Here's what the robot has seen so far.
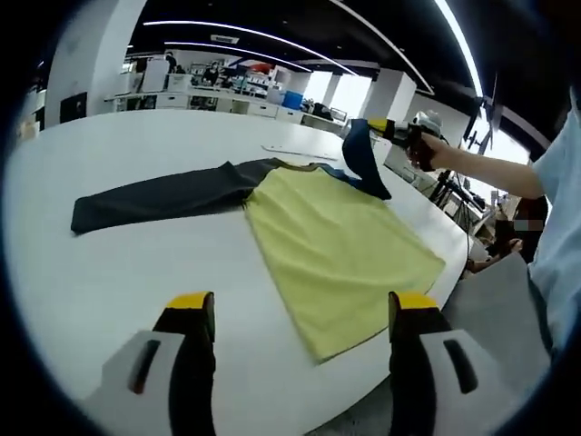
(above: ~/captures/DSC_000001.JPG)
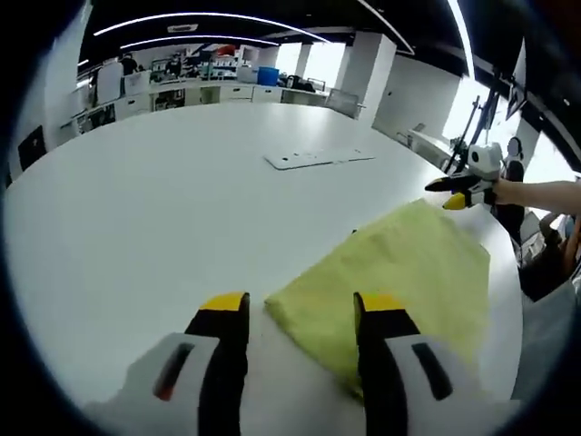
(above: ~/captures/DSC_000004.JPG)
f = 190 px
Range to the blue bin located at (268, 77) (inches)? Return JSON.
{"value_in": 75.9}
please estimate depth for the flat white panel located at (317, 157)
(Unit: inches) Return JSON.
{"value_in": 14.6}
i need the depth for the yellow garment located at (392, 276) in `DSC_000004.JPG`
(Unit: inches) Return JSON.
{"value_in": 6.8}
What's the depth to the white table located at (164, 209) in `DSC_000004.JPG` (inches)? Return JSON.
{"value_in": 7.1}
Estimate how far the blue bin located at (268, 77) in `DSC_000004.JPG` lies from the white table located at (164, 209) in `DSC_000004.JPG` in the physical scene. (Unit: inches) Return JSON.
{"value_in": 96.4}
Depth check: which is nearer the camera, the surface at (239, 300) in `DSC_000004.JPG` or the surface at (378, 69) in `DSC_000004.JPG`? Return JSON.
{"value": "surface at (239, 300) in `DSC_000004.JPG`"}
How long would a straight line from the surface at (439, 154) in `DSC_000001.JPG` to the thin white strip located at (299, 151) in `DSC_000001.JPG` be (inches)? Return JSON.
{"value_in": 17.4}
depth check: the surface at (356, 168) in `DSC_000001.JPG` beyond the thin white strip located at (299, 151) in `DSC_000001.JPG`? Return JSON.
{"value": false}
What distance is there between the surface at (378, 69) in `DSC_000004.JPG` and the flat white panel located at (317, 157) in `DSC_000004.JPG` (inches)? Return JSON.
{"value_in": 170.5}
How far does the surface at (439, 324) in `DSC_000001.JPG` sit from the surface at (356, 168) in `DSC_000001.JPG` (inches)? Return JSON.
{"value_in": 17.1}
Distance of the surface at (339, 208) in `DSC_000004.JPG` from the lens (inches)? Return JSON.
{"value_in": 10.0}
